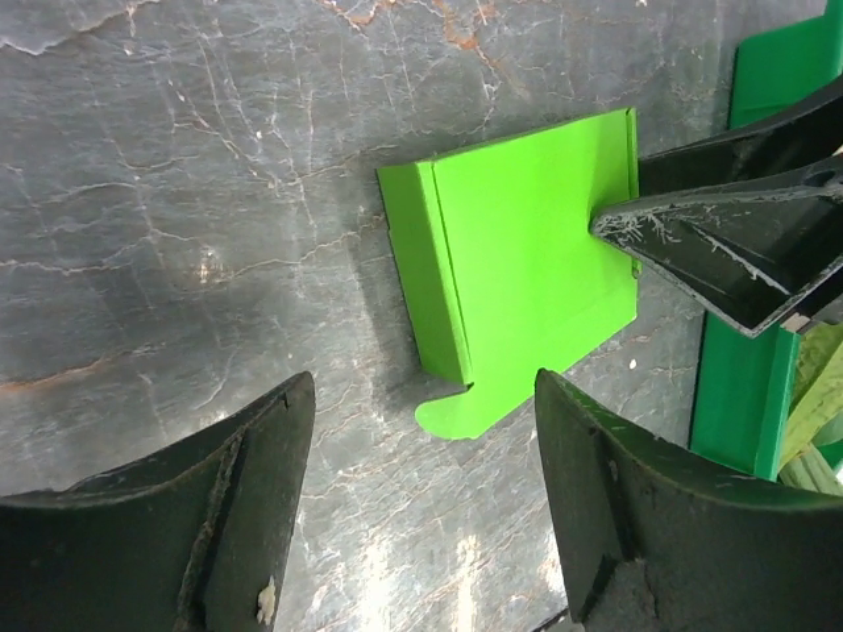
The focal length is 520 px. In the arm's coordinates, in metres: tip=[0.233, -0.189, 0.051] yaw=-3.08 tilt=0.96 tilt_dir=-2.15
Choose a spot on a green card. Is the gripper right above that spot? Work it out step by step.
Green card: at (514, 292)
Going straight down, the gripper lands at: (341, 358)
Error right in the image: about 0.061 m
Error up in the image: about 0.021 m
Image right, in the arm's axes = (cos(yaw), sin(yaw)) = (cos(-3.08), sin(-3.08)) = (-0.998, -0.062)
Image up, in the arm's axes = (-sin(yaw), cos(yaw)) = (0.062, -0.998)
Move = error right * image right + error up * image up = 0.061 * (-0.998, -0.062) + 0.021 * (0.062, -0.998) = (-0.060, -0.025) m
New position = tip + move = (0.233, -0.189) + (-0.060, -0.025) = (0.173, -0.214) m
Distance to move = sqrt((-0.060)^2 + (-0.025)^2) = 0.065 m
Lined up (within 0.02 m)? 0.065 >= 0.02, so no
